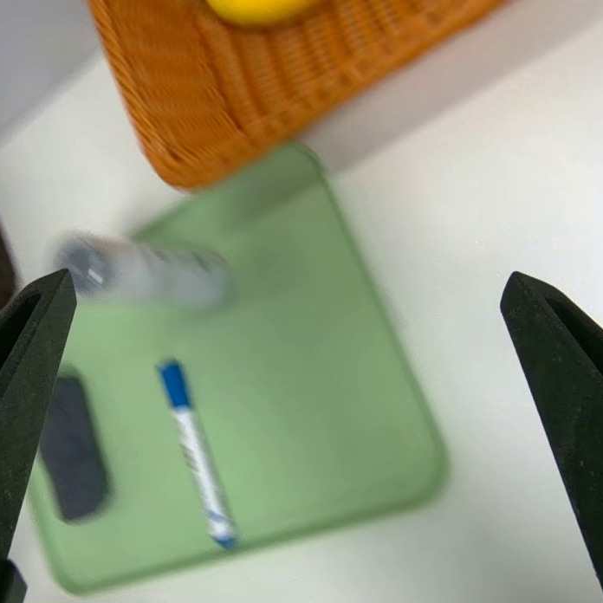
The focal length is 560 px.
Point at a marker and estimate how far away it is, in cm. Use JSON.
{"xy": [219, 522], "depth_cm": 42.5}
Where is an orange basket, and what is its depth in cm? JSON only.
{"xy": [227, 85], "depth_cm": 42.3}
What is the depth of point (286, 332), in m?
0.412
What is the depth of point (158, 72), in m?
0.388
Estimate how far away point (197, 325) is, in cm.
44.8
